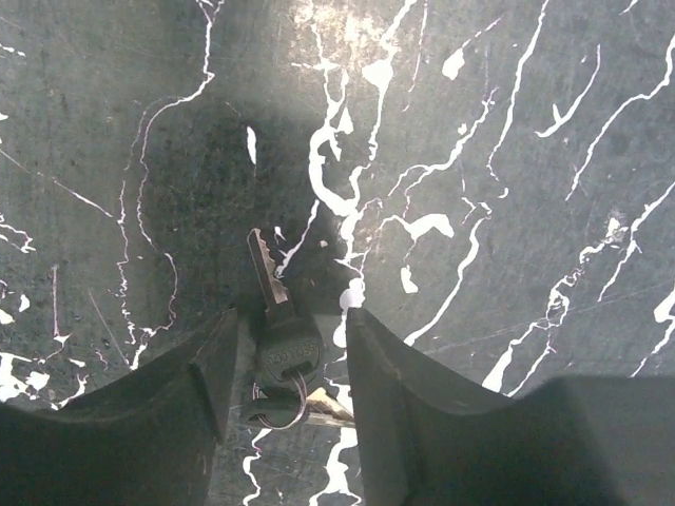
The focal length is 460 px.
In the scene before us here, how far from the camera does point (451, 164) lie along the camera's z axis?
0.14 meters

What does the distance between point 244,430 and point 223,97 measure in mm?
123

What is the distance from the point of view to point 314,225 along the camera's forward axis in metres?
0.14

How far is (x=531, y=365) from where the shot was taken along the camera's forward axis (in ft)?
0.62

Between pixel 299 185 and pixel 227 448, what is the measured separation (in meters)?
0.11

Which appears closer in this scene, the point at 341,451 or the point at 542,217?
the point at 542,217

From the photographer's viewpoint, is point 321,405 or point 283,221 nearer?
point 283,221

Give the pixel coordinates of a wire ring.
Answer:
[276,411]

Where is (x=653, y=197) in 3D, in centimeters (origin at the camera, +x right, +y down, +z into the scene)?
(10.6, -1.9, 16.4)

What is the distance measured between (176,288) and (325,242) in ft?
0.16

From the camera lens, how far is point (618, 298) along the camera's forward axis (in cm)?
18.2

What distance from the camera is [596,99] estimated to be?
5.62 inches

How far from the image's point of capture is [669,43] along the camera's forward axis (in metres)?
0.14

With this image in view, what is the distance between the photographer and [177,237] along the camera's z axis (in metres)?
0.13

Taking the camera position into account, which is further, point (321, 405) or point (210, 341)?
point (321, 405)

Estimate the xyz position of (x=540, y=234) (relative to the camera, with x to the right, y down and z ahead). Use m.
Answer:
(0.068, -0.006, 0.161)

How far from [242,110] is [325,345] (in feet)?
0.28

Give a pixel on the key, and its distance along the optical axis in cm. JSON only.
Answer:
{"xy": [288, 353], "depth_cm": 14.1}

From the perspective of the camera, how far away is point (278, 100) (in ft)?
0.40
